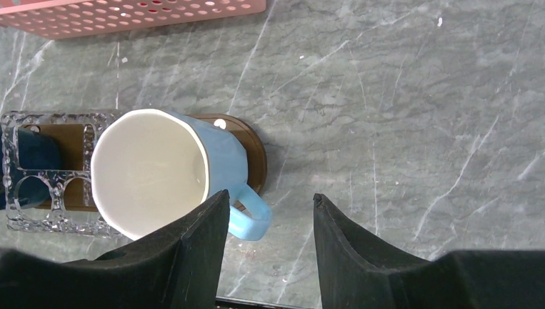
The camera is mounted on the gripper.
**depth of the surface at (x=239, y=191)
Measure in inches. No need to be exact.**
Maybe 9 in.

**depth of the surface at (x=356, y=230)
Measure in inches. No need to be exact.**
Maybe 4 in.

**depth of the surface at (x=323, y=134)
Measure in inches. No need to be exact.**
Maybe 12 in.

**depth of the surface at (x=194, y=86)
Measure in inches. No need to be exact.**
Maybe 13 in.

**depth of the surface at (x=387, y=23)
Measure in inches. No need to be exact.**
Maybe 11 in.

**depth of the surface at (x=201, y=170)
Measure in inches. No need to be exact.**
Maybe 12 in.

